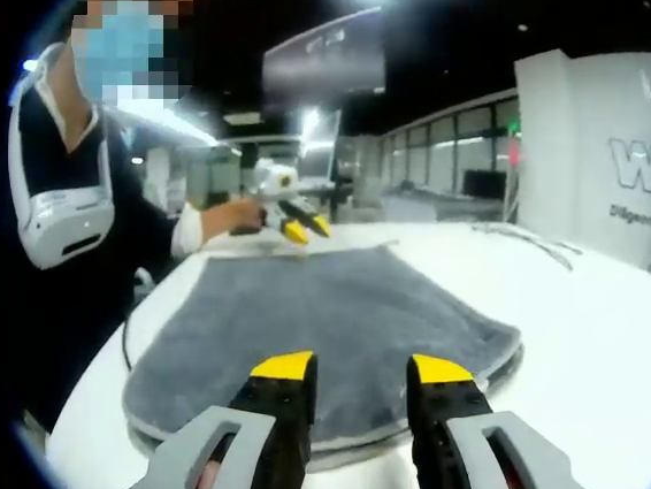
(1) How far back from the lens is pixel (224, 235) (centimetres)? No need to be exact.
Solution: about 68 cm
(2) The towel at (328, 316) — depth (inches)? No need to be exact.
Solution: about 9 in
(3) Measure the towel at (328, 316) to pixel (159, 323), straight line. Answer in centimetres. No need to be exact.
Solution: about 20 cm
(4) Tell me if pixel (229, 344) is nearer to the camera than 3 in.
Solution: no
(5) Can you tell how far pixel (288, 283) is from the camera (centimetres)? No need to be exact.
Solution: about 33 cm
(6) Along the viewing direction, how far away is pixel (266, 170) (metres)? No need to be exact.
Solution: about 0.46 m
